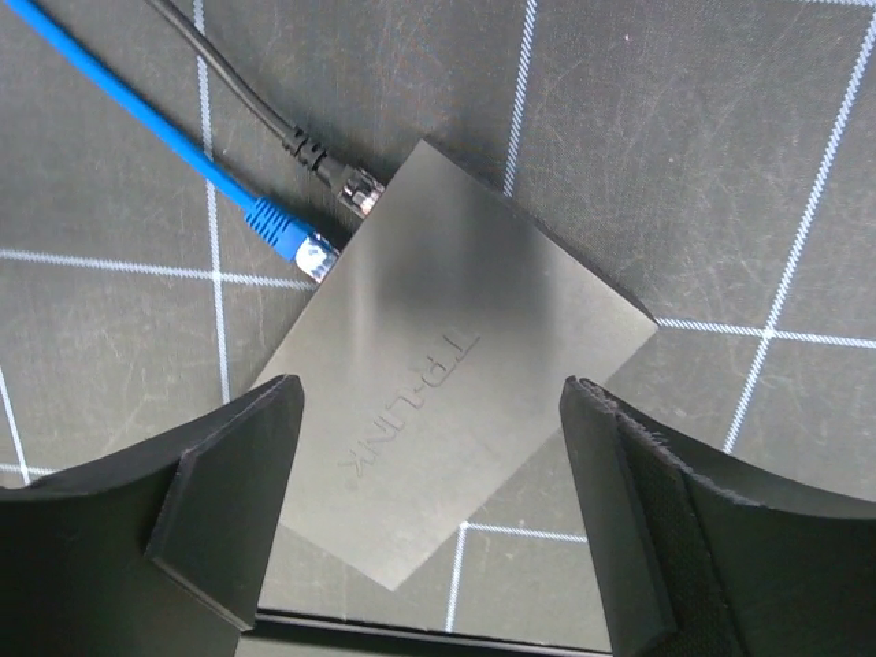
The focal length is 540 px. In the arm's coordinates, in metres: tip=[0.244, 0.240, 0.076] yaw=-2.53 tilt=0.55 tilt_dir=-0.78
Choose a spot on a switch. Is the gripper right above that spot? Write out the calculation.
Switch: at (431, 411)
Where the gripper would land: (444, 344)
Gap right in the picture ≈ -0.004 m
Gap up in the picture ≈ -0.027 m
Picture right, in the arm's axes = (cos(yaw), sin(yaw)) = (cos(-2.53), sin(-2.53)) = (-0.819, -0.574)
Picture up, in the arm's axes = (-sin(yaw), cos(yaw)) = (0.574, -0.819)
Move = gap right × picture right + gap up × picture up = -0.004 × (-0.819, -0.574) + (-0.027) × (0.574, -0.819) = (-0.012, 0.024) m
New position = tip + move = (0.244, 0.240) + (-0.012, 0.024) = (0.232, 0.264) m
Length of the move = √((-0.012)² + 0.024²) = 0.027 m
Lined up (within 0.02 m)? 0.027 ≥ 0.02, so no
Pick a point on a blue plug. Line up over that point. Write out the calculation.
Blue plug: at (292, 236)
Where the gripper would land: (444, 344)
Gap right in the picture ≈ -0.054 m
Gap up in the picture ≈ 0.035 m
Picture right, in the arm's axes = (cos(yaw), sin(yaw)) = (cos(-2.53), sin(-2.53)) = (-0.819, -0.574)
Picture up, in the arm's axes = (-sin(yaw), cos(yaw)) = (0.574, -0.819)
Move = gap right × picture right + gap up × picture up = -0.054 × (-0.819, -0.574) + 0.035 × (0.574, -0.819) = (0.064, 0.002) m
New position = tip + move = (0.244, 0.240) + (0.064, 0.002) = (0.308, 0.242) m
Length of the move = √(0.064² + 0.002²) = 0.064 m
Already lined up (within 0.02 m)? 0.064 ≥ 0.02, so no
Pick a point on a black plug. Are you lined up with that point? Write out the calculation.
Black plug: at (349, 186)
Where the gripper would land: (444, 344)
Gap right in the picture ≈ -0.032 m
Gap up in the picture ≈ 0.052 m
Picture right, in the arm's axes = (cos(yaw), sin(yaw)) = (cos(-2.53), sin(-2.53)) = (-0.819, -0.574)
Picture up, in the arm's axes = (-sin(yaw), cos(yaw)) = (0.574, -0.819)
Move = gap right × picture right + gap up × picture up = -0.032 × (-0.819, -0.574) + 0.052 × (0.574, -0.819) = (0.056, -0.024) m
New position = tip + move = (0.244, 0.240) + (0.056, -0.024) = (0.300, 0.216) m
Length of the move = √(0.056² + (-0.024)²) = 0.061 m
Lined up (within 0.02 m)? 0.061 ≥ 0.02, so no
